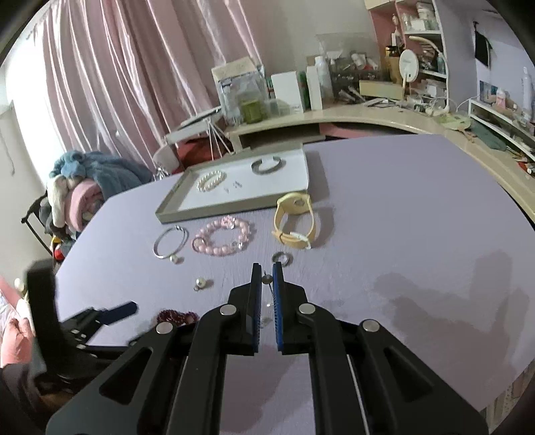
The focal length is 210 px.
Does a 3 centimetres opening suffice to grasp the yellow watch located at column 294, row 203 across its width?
no
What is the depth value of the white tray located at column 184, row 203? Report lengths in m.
0.422 metres
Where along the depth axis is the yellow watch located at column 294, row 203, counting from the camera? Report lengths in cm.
28.7 centimetres
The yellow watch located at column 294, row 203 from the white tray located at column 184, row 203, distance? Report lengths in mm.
255 millimetres
